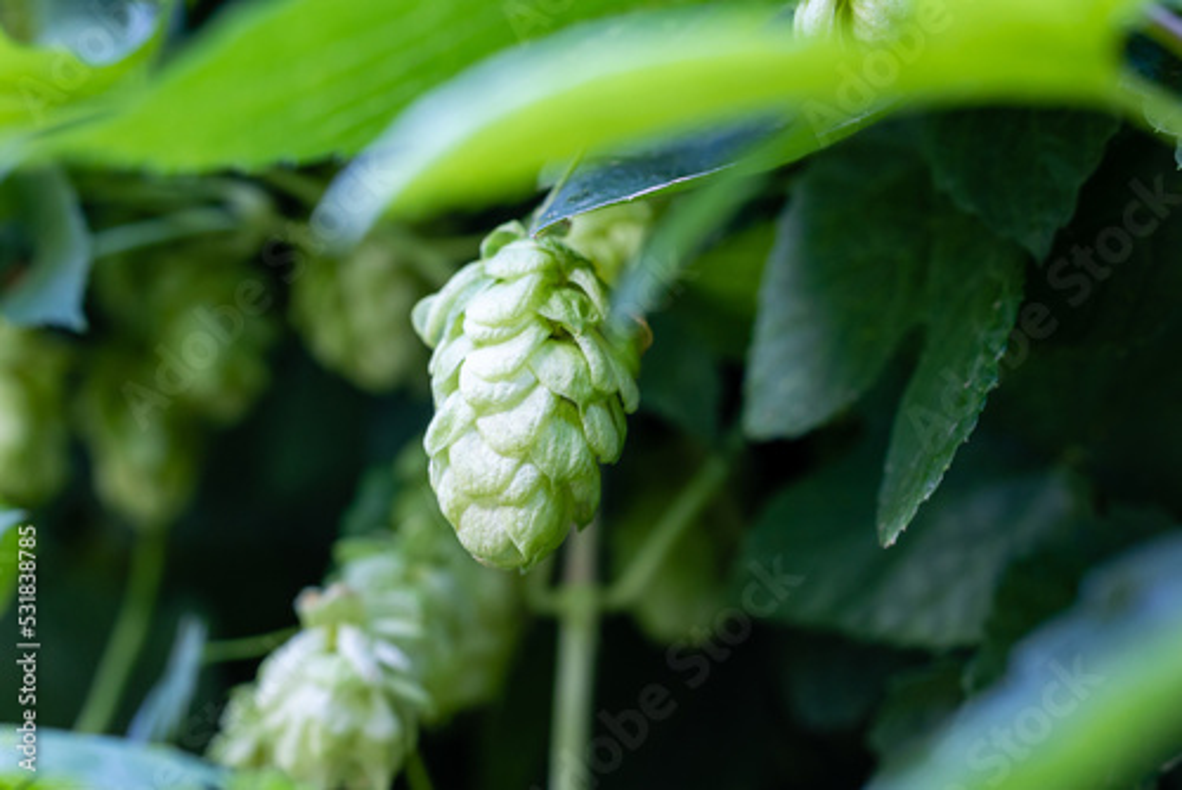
- Tell me if the hop cone at pixel column 523, row 396 would slide into a 2 in opening without touching the sides.
- Yep.
- Could a parallel gripper set to 3 in close around the green leaf at pixel column 913, row 568?
- Yep.
- Does the hop cone at pixel column 523, row 396 or the green leaf at pixel column 913, row 568 sit farther from the camera? Reply in plain English.
- The green leaf is farther.
